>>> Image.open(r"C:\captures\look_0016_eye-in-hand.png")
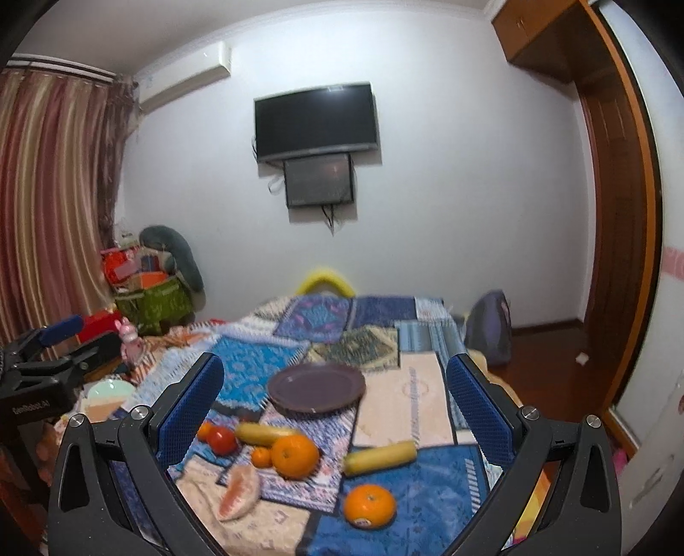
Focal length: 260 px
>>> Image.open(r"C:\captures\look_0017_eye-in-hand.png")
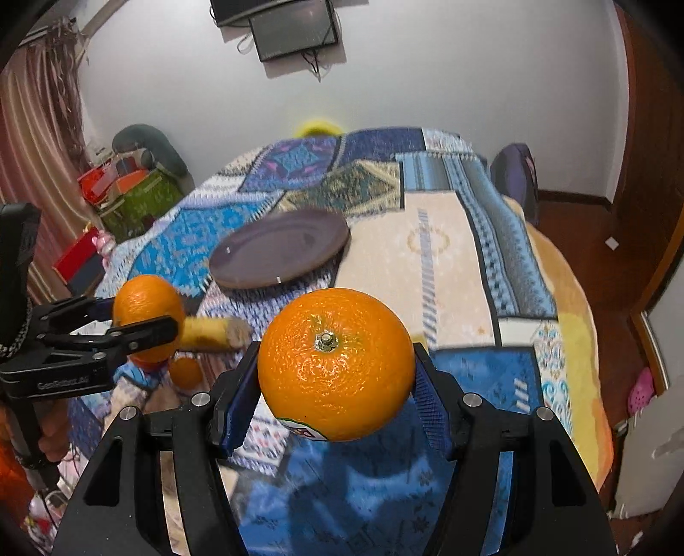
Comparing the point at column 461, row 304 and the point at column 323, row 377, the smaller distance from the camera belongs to the point at column 323, row 377.
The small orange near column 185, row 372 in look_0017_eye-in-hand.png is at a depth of 0.22 meters.
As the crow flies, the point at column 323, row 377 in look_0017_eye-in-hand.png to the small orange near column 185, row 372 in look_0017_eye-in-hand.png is 0.21 meters.
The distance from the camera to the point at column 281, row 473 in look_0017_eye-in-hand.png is 0.16 meters.
